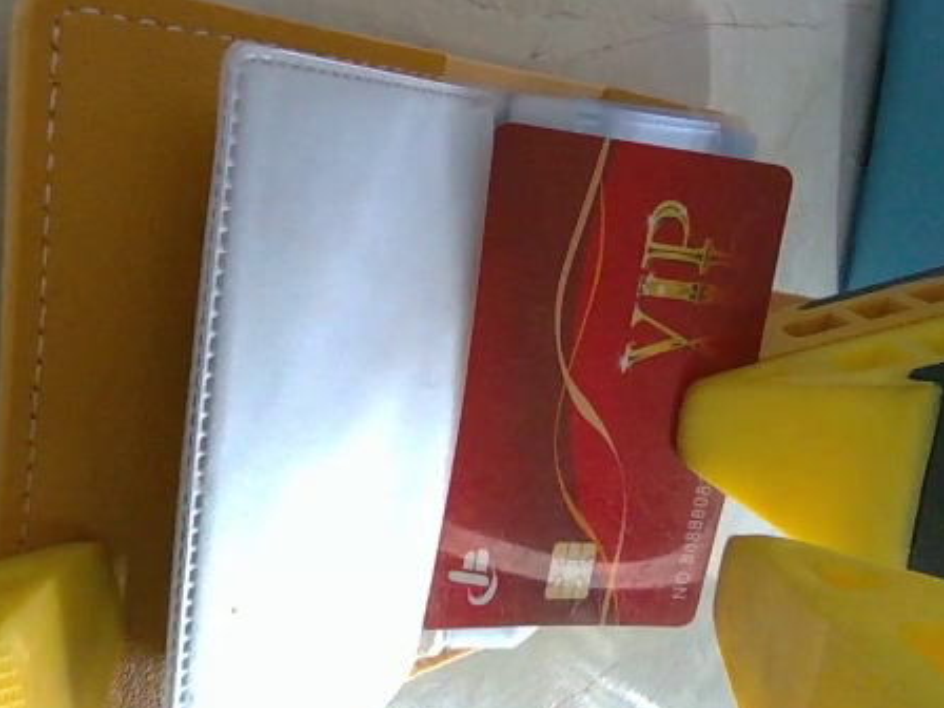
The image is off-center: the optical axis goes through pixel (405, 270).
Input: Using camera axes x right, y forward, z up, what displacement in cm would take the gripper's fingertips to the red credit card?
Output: (3.2, 4.2, 1.8)
